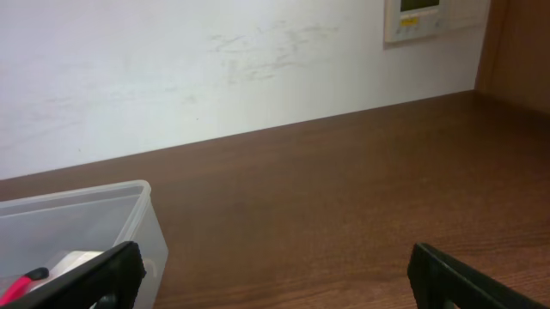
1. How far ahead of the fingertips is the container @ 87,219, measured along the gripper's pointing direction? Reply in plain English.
Looks like 18 centimetres.
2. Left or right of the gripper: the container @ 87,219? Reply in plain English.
The container @ 87,219? left.
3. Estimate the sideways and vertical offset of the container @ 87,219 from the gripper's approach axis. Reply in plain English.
The gripper should go 21 centimetres left and 13 centimetres down.
